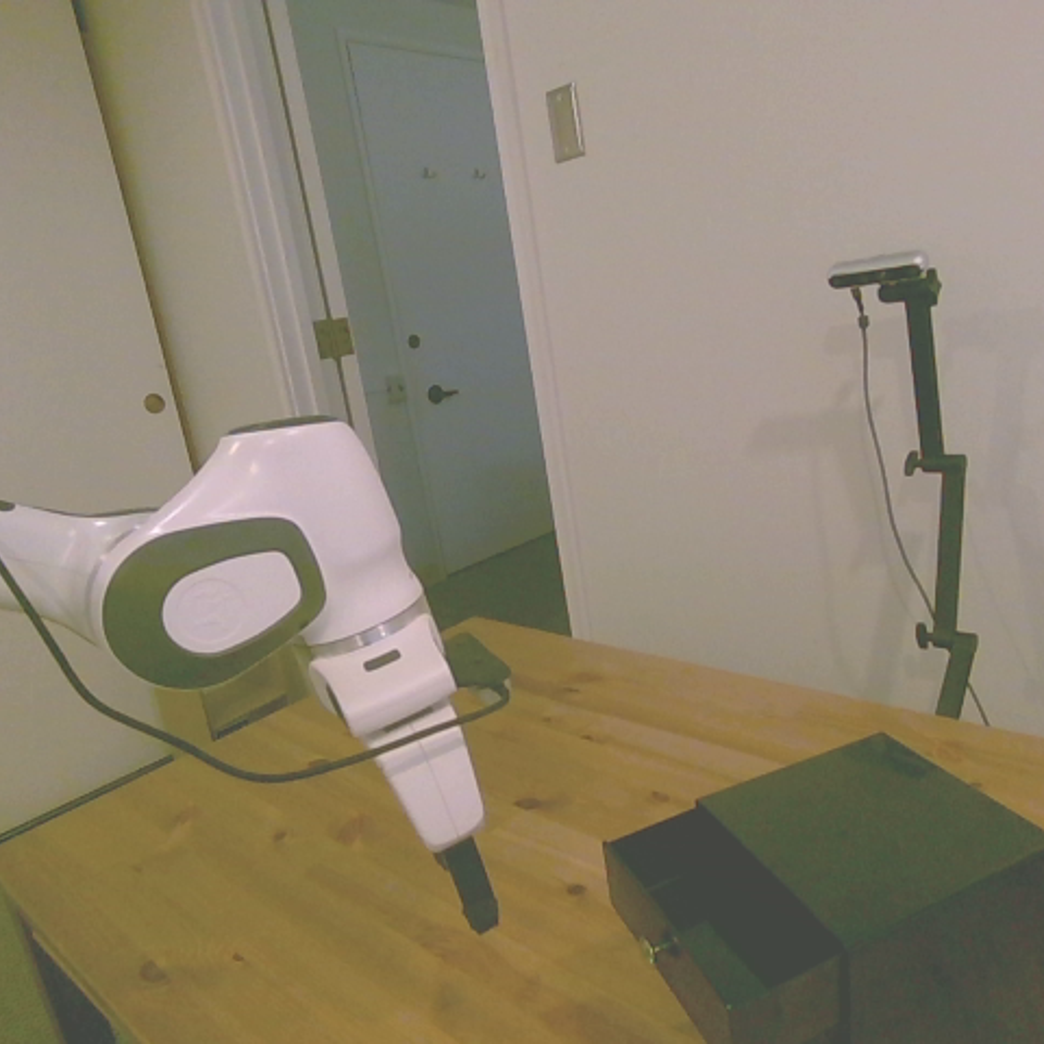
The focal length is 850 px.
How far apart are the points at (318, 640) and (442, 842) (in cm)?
13.7
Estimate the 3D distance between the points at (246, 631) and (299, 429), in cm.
11.7
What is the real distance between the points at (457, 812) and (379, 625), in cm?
11.8
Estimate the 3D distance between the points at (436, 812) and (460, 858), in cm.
7.0
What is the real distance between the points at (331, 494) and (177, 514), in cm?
8.0
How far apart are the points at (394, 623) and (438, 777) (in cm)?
9.5
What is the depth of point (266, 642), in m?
0.45
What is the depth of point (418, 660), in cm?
49.3
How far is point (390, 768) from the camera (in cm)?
46.6
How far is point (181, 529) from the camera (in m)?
0.44
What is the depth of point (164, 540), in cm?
43.4
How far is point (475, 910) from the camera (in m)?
0.54
